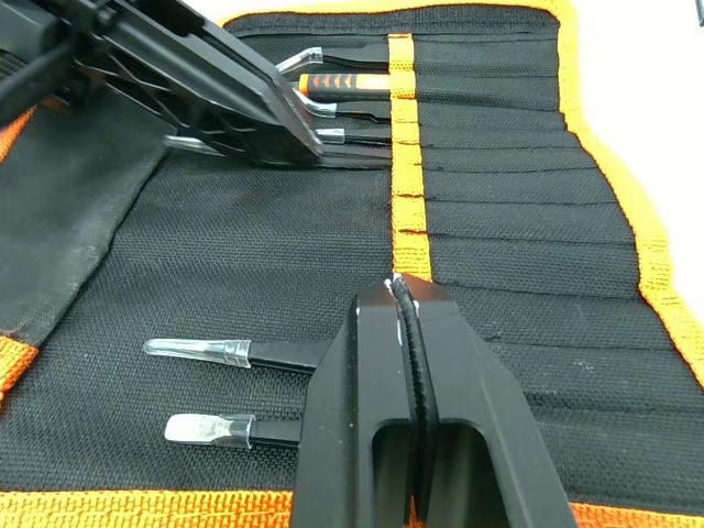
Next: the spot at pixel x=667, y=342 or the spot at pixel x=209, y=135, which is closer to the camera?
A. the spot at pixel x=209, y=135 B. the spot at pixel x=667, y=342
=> B. the spot at pixel x=667, y=342
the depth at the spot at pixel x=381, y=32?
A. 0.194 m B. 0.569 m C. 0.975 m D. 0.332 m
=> A. 0.194 m
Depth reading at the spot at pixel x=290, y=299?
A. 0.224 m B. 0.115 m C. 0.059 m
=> B. 0.115 m
